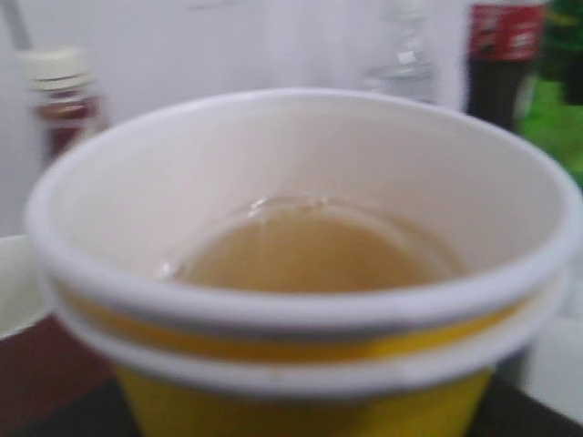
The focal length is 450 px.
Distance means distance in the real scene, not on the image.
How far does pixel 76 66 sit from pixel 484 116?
0.356 m

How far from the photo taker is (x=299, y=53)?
41.0 centimetres

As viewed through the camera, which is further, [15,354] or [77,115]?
[77,115]

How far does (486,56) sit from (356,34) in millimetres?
123

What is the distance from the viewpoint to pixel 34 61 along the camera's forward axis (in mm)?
239

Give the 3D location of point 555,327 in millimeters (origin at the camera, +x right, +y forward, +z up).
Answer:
(154, 264, -72)

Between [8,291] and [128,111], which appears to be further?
[128,111]

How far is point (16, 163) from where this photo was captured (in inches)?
12.50

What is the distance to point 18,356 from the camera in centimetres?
17.1

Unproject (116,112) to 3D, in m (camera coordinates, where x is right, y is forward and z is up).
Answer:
(-0.134, 0.344, 0.070)

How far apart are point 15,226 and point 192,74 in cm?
17.6

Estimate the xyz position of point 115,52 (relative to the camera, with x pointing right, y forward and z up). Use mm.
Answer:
(-127, 326, 109)

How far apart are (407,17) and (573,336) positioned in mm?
262

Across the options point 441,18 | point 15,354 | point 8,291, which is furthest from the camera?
point 441,18

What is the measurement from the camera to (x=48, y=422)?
63 mm

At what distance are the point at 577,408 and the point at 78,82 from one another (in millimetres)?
307

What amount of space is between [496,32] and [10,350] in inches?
16.98

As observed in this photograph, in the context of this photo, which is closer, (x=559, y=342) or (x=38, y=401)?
(x=38, y=401)

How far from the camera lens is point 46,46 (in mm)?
300

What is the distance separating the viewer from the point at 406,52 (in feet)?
1.242

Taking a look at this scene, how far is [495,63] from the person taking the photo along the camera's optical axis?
1.362 ft

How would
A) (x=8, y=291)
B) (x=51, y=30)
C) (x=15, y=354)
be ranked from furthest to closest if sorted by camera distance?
(x=51, y=30) > (x=8, y=291) > (x=15, y=354)

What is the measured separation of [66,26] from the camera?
302 millimetres
